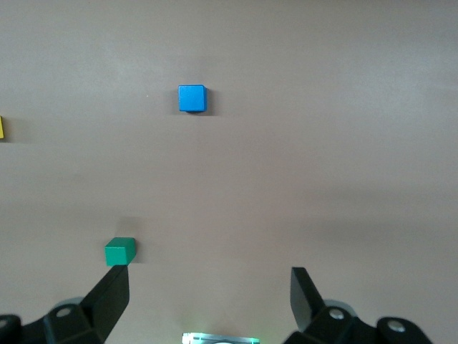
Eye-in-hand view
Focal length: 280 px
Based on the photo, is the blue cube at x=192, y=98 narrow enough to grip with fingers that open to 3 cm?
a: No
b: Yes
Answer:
a
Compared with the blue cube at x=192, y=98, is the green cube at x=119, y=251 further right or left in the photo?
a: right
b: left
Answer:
b
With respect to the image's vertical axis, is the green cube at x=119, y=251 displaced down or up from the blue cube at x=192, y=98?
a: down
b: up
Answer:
a
